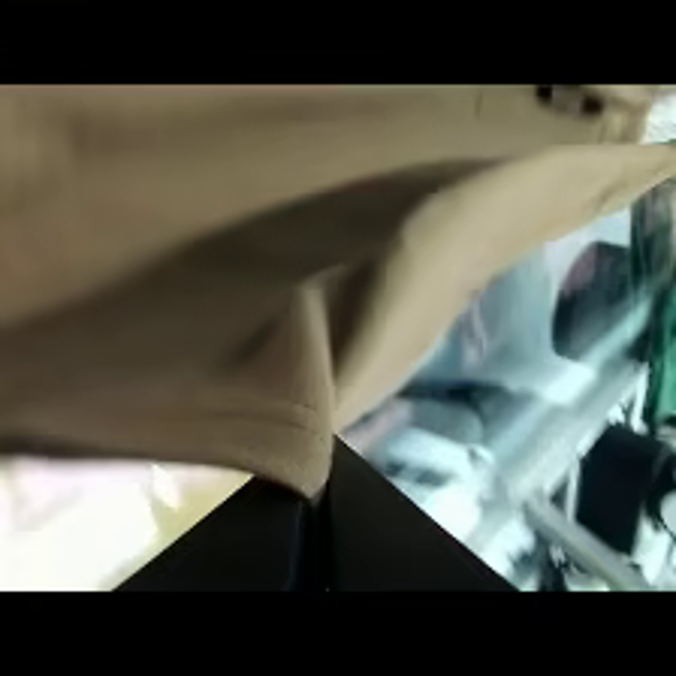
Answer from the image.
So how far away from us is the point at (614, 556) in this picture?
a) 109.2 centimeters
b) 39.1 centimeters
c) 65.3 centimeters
c)
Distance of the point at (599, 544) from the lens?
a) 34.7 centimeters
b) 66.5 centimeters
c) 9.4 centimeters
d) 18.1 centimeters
b)
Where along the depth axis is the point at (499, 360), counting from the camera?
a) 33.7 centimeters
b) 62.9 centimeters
b)
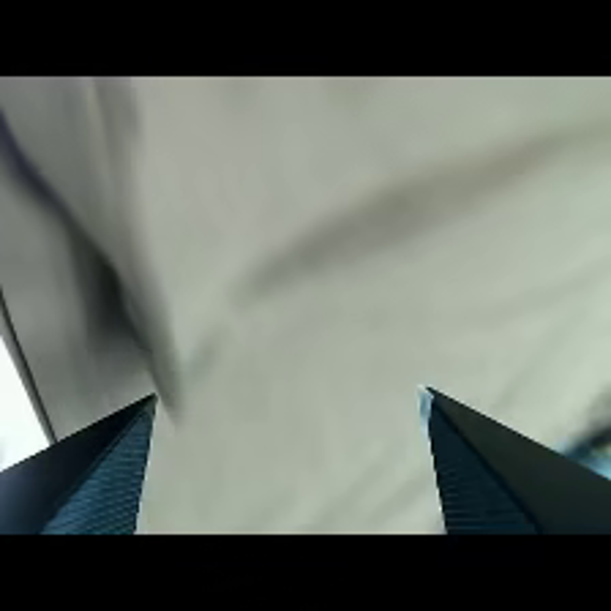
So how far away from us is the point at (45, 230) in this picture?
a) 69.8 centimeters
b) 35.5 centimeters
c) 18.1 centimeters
c)
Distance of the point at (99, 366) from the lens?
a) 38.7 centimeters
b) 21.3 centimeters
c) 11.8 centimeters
b)
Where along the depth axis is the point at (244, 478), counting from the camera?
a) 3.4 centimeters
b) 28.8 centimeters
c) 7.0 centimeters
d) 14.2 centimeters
b)
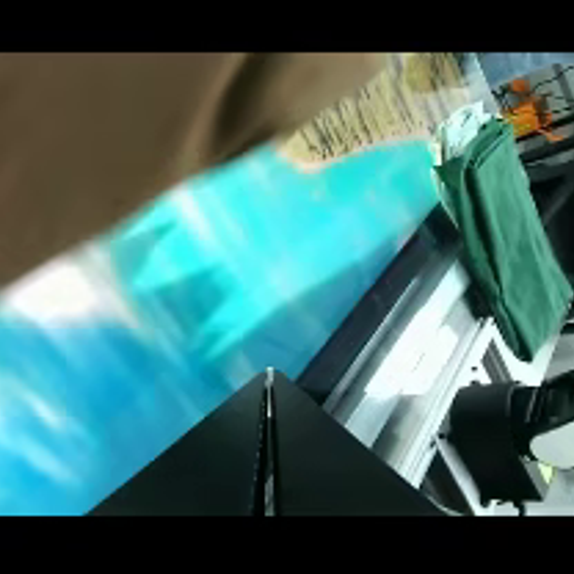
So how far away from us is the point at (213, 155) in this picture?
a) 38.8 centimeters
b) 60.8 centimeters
b)
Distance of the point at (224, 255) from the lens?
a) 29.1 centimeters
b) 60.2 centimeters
b)
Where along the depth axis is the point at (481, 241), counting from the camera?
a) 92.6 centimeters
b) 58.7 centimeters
a)
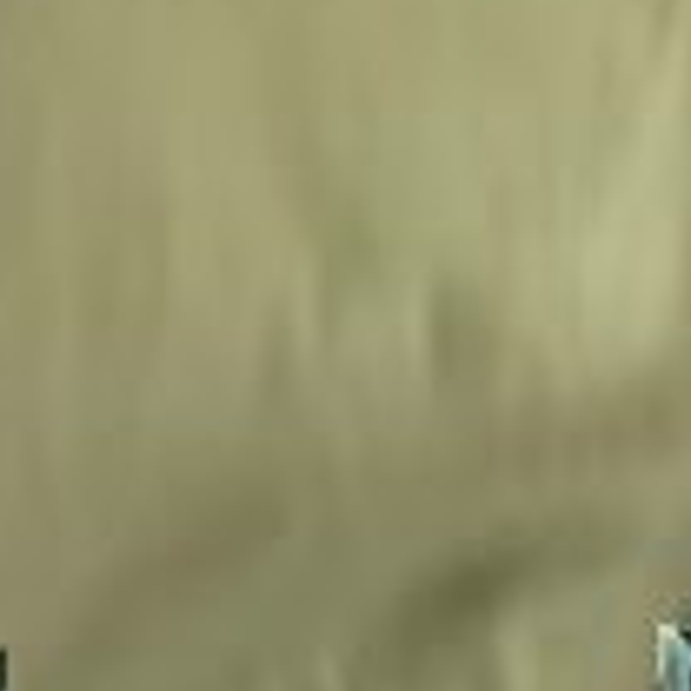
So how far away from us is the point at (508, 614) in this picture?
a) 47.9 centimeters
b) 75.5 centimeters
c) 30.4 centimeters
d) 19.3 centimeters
a)
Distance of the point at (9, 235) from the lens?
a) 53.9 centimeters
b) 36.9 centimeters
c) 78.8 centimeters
b)
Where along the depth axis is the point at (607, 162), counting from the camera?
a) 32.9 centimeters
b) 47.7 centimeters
b)
